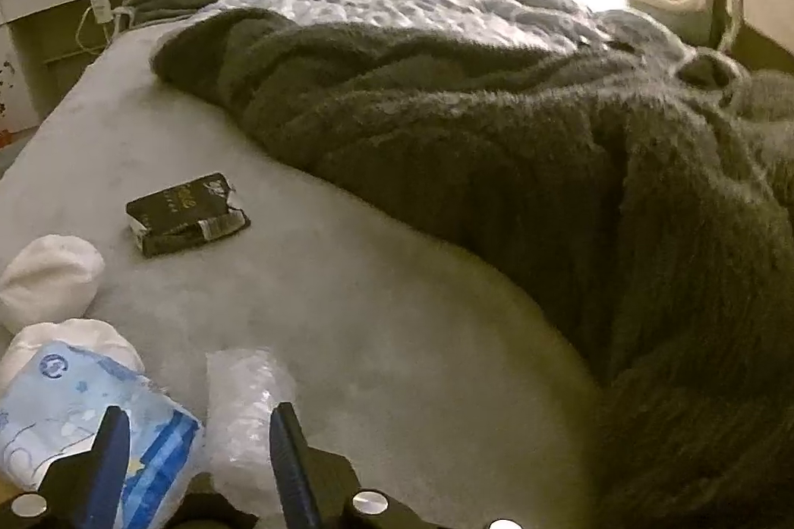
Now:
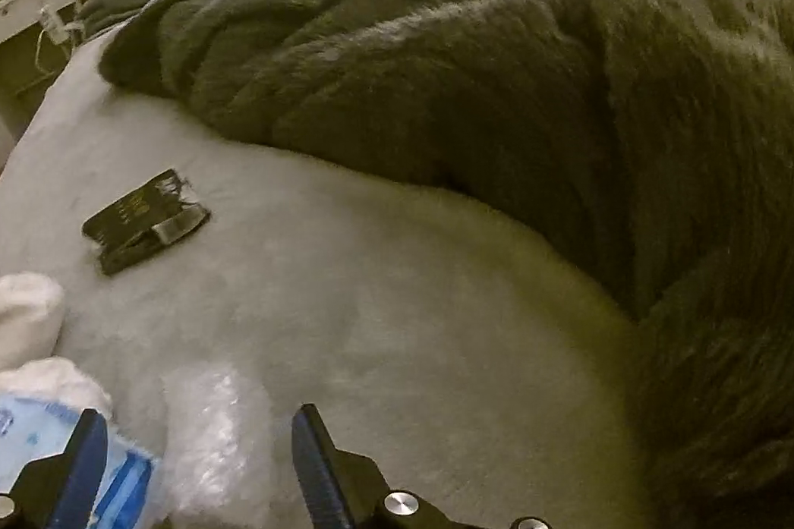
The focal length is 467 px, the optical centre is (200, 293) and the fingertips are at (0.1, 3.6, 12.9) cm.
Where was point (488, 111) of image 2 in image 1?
[517, 192]
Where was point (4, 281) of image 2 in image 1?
[50, 239]
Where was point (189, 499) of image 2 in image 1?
[240, 453]
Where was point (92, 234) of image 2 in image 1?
[136, 215]
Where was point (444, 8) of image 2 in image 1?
[500, 95]
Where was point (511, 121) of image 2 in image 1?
[534, 204]
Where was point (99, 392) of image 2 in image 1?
[137, 358]
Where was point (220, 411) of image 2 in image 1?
[264, 389]
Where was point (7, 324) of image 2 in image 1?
[51, 279]
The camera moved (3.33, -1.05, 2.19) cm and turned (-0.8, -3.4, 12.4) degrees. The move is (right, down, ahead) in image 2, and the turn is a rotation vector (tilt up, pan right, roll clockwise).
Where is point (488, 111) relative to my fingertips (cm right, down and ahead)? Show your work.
In image 1: (517, 192)
Lens distortion: too large to triangulate
Depth ≈ 15.2 cm
Right of the camera ≈ 11.7 cm
Down from the camera ≈ -7.4 cm
From the fingertips = (right, down, depth) - fingertips = (11.7, -7.4, 15.2) - (0.1, 3.6, 12.9) = (11.6, -11.0, 2.3) cm
Would the fingertips close on that exact spot? no
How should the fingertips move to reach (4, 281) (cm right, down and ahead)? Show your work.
In image 1: (50, 239)
Lens distortion: too large to triangulate
Depth ≈ 24.3 cm
Right of the camera ≈ -10.9 cm
Down from the camera ≈ -0.7 cm
From the fingertips = (right, down, depth) - fingertips = (-10.9, -0.7, 24.3) - (0.1, 3.6, 12.9) = (-11.0, -4.3, 11.4) cm
Would the fingertips close on that exact spot? no
